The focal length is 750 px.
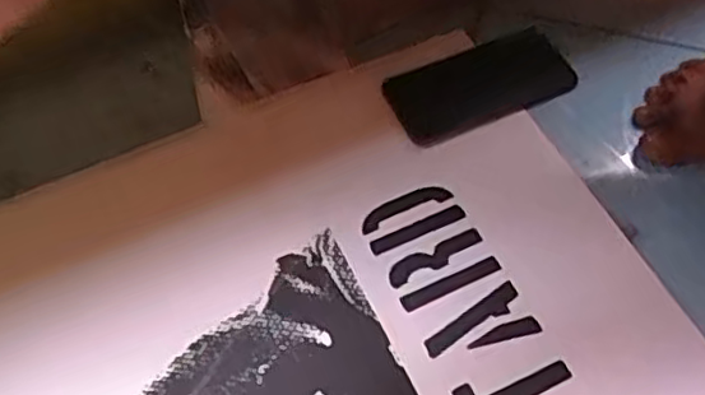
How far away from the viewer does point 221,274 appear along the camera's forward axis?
24.36 inches

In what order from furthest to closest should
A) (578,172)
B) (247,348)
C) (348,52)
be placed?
(348,52)
(578,172)
(247,348)

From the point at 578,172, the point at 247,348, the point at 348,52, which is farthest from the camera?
the point at 348,52

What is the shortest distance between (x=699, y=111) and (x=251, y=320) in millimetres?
388

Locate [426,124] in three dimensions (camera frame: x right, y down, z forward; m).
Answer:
(0.062, -0.061, 0.633)

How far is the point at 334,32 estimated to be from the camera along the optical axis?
2.271ft

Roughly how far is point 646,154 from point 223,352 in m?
0.37

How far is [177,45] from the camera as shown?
2.304 ft

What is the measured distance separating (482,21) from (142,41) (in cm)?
31.9

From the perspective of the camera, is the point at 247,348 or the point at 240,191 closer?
the point at 247,348

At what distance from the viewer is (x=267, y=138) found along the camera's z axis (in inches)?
24.76

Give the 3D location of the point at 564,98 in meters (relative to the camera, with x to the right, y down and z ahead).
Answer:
(0.180, -0.084, 0.649)

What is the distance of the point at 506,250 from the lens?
1.899 feet

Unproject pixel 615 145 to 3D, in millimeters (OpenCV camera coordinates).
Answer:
(215, -42, 628)

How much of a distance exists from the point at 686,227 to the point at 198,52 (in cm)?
44.3

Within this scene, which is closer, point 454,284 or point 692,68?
point 454,284

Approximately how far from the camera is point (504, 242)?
0.58m

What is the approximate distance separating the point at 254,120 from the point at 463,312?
0.773 ft

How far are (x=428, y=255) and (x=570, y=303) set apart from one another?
107mm

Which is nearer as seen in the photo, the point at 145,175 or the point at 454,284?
the point at 454,284

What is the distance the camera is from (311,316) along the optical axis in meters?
0.55

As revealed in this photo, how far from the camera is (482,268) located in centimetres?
57.1

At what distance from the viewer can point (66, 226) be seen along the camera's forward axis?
0.61m
